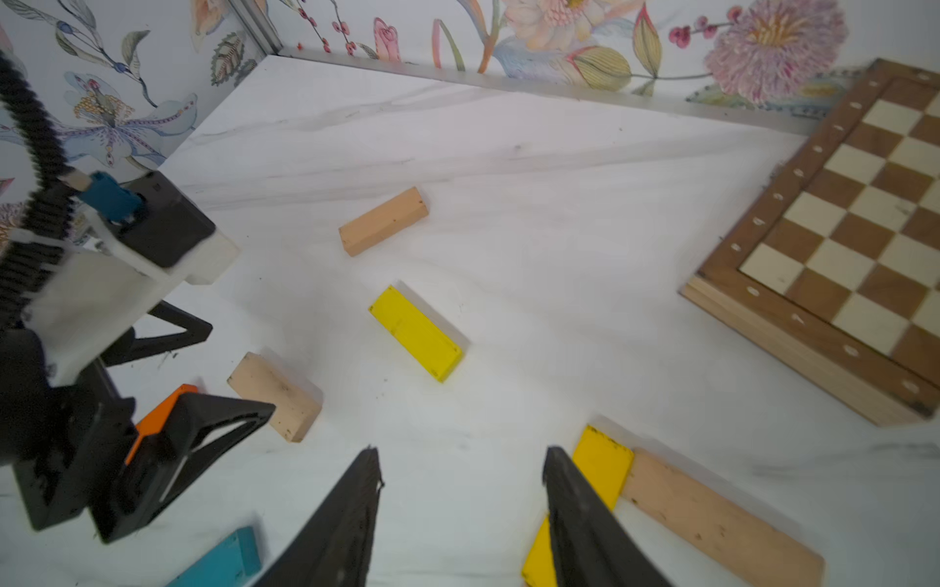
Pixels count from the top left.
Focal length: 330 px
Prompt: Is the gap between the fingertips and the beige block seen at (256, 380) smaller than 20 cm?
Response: no

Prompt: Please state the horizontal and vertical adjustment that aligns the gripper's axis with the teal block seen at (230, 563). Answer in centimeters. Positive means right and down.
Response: [-15.4, 16.9]

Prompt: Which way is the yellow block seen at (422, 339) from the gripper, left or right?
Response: left

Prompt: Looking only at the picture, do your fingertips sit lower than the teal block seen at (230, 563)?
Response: no

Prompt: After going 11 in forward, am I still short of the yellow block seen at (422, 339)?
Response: no

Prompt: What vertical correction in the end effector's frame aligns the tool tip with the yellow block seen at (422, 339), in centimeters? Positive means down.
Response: 6.7

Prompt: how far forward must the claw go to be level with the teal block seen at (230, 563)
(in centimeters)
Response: 5.4

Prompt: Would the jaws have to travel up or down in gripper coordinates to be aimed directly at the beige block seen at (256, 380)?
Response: down

